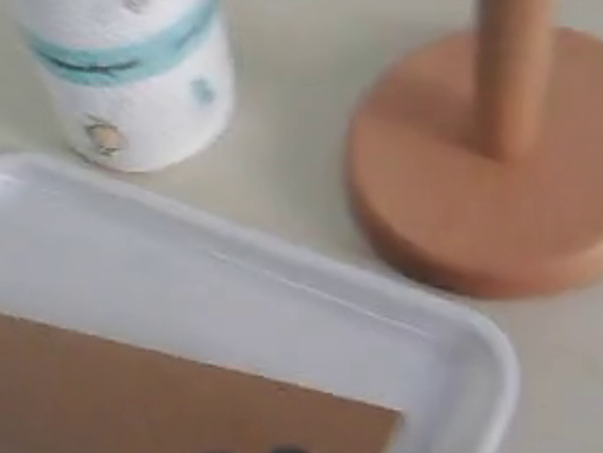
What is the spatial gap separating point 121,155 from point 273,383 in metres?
0.155

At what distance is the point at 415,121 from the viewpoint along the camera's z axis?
43.7cm

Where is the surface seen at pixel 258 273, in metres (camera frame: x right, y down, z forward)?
(-0.018, 0.019, 0.429)

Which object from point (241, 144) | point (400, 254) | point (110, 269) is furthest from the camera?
point (241, 144)

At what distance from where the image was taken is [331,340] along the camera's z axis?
40.6 cm

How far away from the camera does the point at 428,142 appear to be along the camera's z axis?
0.430 m

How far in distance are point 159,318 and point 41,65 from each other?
11.5 centimetres

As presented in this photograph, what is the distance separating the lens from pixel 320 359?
1.320ft

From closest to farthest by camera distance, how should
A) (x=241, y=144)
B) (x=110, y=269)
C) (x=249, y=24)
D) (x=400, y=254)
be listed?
(x=400, y=254)
(x=110, y=269)
(x=241, y=144)
(x=249, y=24)

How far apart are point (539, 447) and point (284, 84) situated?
205mm

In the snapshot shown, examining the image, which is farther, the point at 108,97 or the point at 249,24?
the point at 249,24

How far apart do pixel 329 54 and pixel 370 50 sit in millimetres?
19

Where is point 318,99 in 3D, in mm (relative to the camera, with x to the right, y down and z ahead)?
(8, -57, 480)

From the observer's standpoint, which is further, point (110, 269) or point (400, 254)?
point (110, 269)

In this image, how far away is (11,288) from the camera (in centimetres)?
44.4

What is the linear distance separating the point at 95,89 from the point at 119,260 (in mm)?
73

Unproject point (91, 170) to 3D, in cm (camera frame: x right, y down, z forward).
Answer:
(-9.4, -2.5, 46.9)

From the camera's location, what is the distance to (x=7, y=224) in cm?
46.4

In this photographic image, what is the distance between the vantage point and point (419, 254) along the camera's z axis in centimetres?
40.5

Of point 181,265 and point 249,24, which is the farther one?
point 249,24

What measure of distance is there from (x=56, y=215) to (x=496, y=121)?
0.637 feet

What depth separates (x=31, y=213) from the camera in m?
0.466

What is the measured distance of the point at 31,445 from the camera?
1.163ft
